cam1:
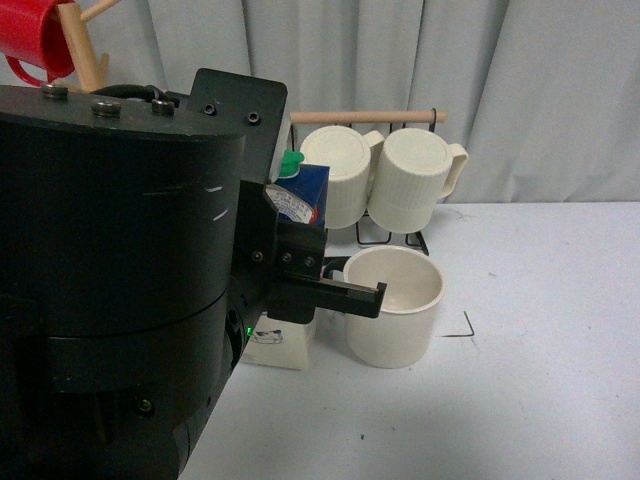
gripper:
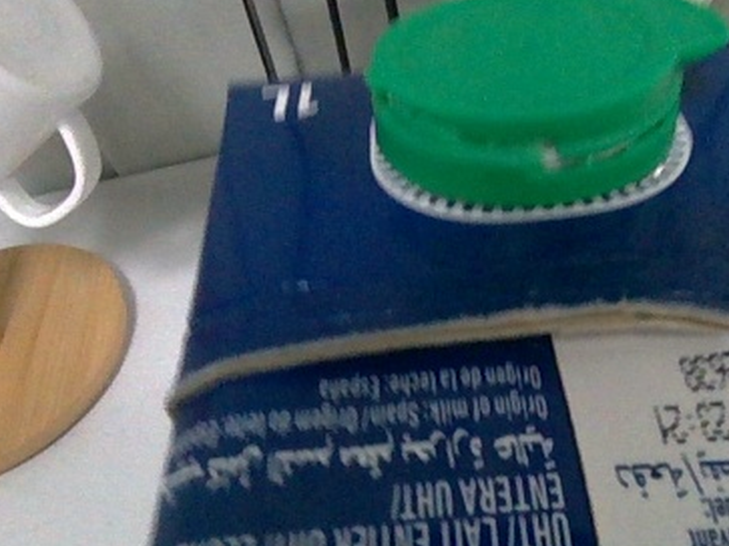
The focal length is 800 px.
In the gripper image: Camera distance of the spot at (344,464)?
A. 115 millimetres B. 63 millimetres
B
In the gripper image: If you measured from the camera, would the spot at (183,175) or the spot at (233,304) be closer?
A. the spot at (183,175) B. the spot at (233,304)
B
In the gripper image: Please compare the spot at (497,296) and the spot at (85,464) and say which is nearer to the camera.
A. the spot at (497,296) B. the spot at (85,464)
A
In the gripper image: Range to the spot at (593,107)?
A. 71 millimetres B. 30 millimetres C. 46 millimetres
A
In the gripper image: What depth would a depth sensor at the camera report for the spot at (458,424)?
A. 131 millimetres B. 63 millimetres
B
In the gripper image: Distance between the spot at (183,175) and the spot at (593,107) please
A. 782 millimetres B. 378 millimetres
B
